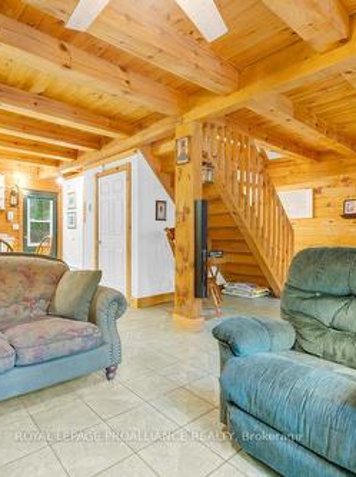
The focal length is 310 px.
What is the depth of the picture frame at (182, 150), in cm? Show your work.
Opposite edges: (182, 136), (182, 164)
Actual size ~ 30.8 cm
Size in pixels = 164 - 136 = 28 px
Distance = focal length * actual size / size in pixels = 310 * 30.8 / 28 = 341.0 cm
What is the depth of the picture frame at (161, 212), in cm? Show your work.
Opposite edges: (161, 199), (161, 221)
Actual size ~ 33.0 cm
Size in pixels = 221 - 199 = 22 px
Distance = focal length * actual size / size in pixels = 310 * 33.0 / 22 = 465.0 cm
